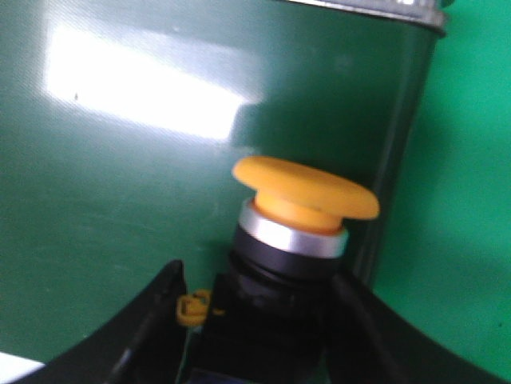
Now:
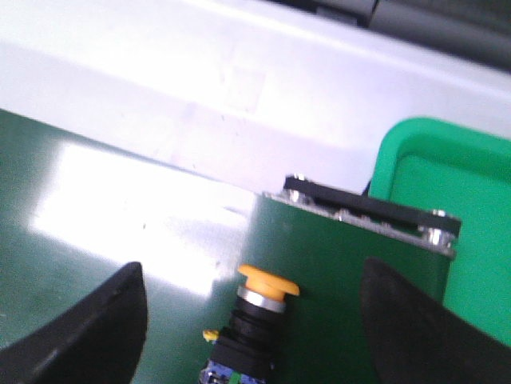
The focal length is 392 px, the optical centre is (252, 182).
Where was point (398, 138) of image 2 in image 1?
out of view
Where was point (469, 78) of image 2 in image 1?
out of view
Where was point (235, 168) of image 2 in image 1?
out of view
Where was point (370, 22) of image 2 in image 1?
out of view
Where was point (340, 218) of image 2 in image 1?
out of view
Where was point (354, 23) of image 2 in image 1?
out of view
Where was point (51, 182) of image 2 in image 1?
out of view
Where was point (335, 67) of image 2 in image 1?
out of view
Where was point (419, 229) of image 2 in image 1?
out of view
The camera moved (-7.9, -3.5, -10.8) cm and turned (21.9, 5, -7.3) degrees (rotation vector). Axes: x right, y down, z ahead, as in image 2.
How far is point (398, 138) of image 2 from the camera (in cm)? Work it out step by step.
In image 1: out of view, so can't triangulate
Depth by eye ≈ 31.4 cm
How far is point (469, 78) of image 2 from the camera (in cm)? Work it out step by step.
In image 1: out of view, so can't triangulate
Depth by eye ≈ 36.2 cm
